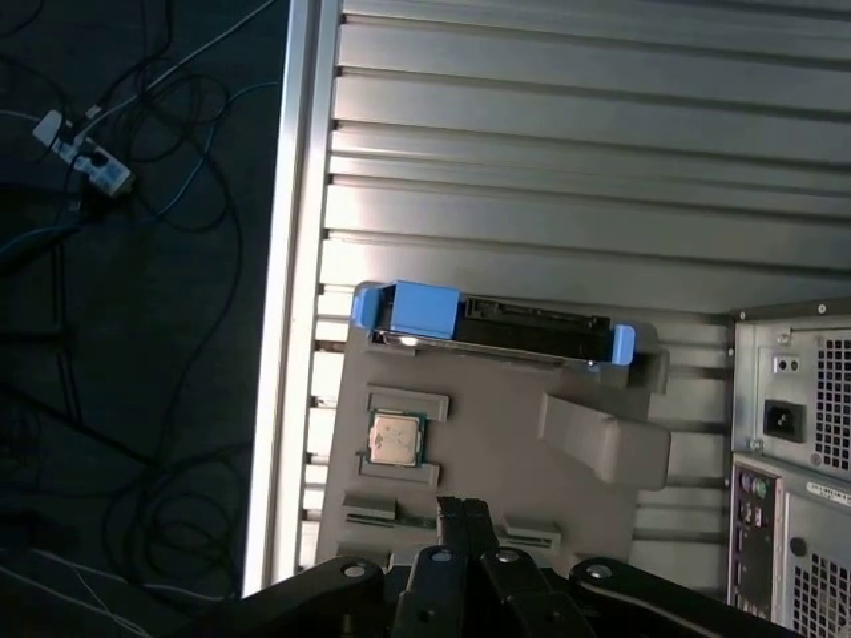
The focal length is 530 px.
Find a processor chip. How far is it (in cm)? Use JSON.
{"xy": [394, 431], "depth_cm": 35.1}
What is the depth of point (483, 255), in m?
0.377
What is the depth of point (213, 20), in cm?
120.0
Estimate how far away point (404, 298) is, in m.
0.215
